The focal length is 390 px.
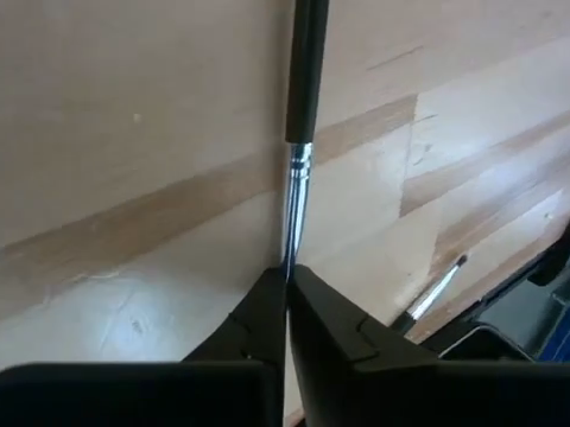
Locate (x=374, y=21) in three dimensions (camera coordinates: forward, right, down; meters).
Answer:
(0.086, 0.019, -0.042)

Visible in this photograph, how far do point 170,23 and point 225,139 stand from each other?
0.075 ft

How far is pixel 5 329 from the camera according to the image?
6.8cm

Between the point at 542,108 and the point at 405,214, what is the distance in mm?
71

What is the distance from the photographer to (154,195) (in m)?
0.073

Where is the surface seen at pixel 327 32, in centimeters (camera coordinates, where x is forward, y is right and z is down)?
(8.0, 0.8, -3.7)

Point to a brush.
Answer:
(302, 107)

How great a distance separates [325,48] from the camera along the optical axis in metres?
0.081

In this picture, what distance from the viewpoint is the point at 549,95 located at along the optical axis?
0.146 metres

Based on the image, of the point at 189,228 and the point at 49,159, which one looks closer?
the point at 49,159

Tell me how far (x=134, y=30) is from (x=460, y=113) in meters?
0.097

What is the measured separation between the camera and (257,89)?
0.245 feet

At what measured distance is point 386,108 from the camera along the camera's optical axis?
0.100m

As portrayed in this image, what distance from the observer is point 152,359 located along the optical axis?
3.65 inches

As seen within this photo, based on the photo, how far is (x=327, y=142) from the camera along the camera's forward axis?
92mm

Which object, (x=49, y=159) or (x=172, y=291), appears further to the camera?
(x=172, y=291)

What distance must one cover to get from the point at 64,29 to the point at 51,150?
1.9 centimetres

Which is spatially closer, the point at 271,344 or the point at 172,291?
the point at 271,344
